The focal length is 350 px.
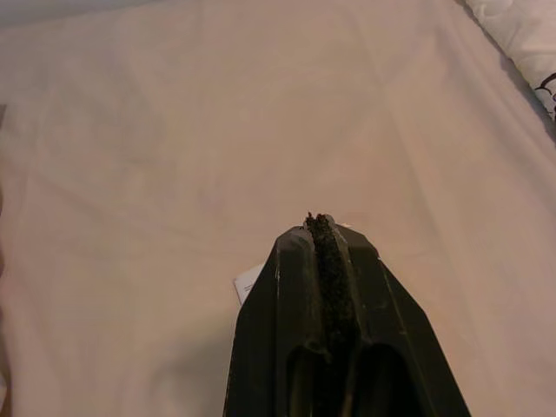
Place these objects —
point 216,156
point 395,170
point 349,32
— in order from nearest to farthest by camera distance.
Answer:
point 395,170 < point 216,156 < point 349,32

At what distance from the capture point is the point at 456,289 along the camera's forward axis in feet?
1.102

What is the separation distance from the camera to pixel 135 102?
0.548 metres

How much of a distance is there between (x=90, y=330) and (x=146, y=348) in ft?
0.233

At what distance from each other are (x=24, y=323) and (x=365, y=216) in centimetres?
40.2

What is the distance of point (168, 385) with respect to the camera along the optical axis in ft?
1.107

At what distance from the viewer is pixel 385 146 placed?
17.17 inches

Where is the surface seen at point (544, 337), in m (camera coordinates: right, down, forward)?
(0.237, 0.117, 0.305)

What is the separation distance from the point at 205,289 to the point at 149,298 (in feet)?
0.210

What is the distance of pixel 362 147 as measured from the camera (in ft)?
1.449

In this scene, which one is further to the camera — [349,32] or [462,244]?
[349,32]

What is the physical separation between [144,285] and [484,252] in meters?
0.367

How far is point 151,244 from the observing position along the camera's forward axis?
418 millimetres

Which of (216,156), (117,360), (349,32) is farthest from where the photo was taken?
(349,32)

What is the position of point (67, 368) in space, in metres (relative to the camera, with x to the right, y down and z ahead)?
(-0.219, 0.170, 0.358)

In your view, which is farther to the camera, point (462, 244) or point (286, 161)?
point (286, 161)

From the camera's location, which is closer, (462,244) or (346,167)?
(462,244)

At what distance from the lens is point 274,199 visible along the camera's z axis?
42.3 centimetres

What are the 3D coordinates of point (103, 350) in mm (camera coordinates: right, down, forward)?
(-183, 153, 363)

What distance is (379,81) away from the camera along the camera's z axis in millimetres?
497

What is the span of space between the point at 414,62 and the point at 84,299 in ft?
1.764

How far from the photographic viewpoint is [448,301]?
1.087 feet
